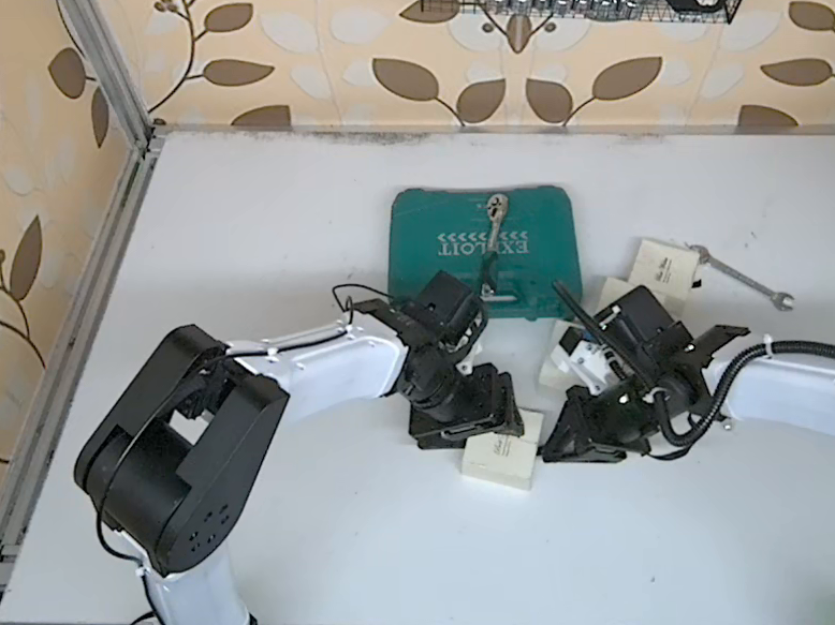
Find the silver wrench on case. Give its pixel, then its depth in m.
(496, 207), 1.048 m
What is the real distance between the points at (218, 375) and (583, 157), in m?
0.82
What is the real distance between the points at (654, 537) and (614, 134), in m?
0.60
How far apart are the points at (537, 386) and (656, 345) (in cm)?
22.6
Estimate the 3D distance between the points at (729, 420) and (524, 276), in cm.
37.6
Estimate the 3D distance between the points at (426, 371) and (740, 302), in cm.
50.6
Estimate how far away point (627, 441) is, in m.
0.80
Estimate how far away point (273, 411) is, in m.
0.49
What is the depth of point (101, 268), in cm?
113.0
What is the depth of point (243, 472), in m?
0.49
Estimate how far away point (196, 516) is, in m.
0.47
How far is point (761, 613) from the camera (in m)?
0.81
